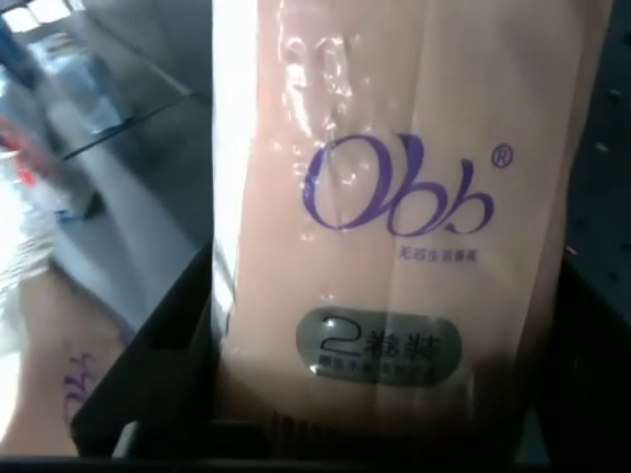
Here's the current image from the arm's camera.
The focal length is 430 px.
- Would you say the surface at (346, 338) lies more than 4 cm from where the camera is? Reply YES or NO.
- YES.
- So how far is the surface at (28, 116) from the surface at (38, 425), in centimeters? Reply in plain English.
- distance from the surface at (28, 116) to the surface at (38, 425) is roughly 52.1 cm
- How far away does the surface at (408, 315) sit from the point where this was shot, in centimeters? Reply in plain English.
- The estimated depth of the surface at (408, 315) from the camera is 7.3 cm.
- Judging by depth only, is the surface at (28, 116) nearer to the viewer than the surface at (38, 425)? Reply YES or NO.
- NO.
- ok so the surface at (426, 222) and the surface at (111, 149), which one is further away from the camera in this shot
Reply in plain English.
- As for the surface at (426, 222) and the surface at (111, 149), the farther away is the surface at (111, 149).
